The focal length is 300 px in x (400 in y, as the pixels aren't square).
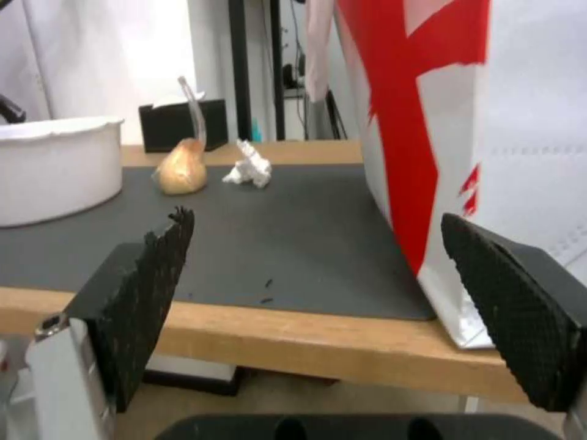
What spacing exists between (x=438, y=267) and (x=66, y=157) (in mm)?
472

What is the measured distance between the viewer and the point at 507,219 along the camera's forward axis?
180 millimetres

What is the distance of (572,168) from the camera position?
173mm

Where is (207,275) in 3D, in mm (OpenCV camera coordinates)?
(-84, 42, 292)

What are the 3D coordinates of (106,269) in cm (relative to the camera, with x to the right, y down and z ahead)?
(-5.4, 1.1, 8.5)

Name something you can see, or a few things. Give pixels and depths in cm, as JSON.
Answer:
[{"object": "knotted bag", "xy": [183, 167], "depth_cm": 48.1}, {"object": "takeout bag", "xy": [428, 122], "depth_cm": 18.8}]

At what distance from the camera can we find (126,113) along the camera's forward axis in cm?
96.6

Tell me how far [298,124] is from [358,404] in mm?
1447

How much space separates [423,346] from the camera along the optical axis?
0.207m

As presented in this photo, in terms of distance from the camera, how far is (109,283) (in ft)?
0.263

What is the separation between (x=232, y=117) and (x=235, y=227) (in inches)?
33.98

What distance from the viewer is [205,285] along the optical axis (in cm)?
27.9

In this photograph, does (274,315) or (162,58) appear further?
(162,58)

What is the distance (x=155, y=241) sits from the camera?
9.7cm

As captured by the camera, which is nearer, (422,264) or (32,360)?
(32,360)

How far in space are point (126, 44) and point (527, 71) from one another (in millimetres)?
1050

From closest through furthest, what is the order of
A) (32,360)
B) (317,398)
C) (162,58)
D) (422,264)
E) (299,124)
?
1. (32,360)
2. (422,264)
3. (162,58)
4. (317,398)
5. (299,124)

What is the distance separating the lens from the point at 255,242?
33.9 centimetres
